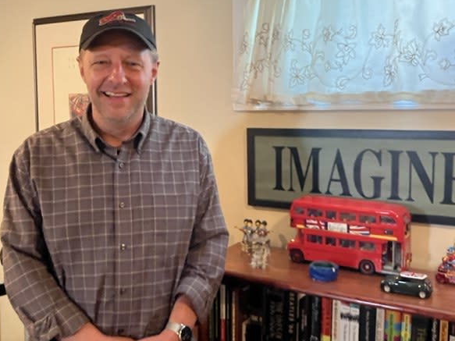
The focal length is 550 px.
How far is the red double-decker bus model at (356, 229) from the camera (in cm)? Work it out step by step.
Opposite edges: (290, 225), (410, 239)
True size ≈ 37.4 cm
Size in the image = sqrt((410 - 290)^2 + (239 - 225)^2) = 121 px
Depth = focal length * true size / size in the image = 550 * 37.4 / 121 = 170.0 cm
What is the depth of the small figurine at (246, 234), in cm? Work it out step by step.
Opposite edges: (245, 218), (250, 253)
True size ≈ 12.2 cm
Size in the image = sqrt((250 - 245)^2 + (253 - 218)^2) = 35 px
Depth = focal length * true size / size in the image = 550 * 12.2 / 35 = 191.7 cm
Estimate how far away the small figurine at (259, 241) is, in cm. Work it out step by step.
Opposite edges: (261, 220), (259, 269)
True size ≈ 15.7 cm
Size in the image = sqrt((261 - 259)^2 + (269 - 220)^2) = 49 px
Depth = focal length * true size / size in the image = 550 * 15.7 / 49 = 176.2 cm
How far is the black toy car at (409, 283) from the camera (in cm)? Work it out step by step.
Opposite edges: (381, 280), (432, 289)
True size ≈ 14.2 cm
Size in the image = sqrt((432 - 381)^2 + (289 - 280)^2) = 52 px
Depth = focal length * true size / size in the image = 550 * 14.2 / 52 = 150.2 cm
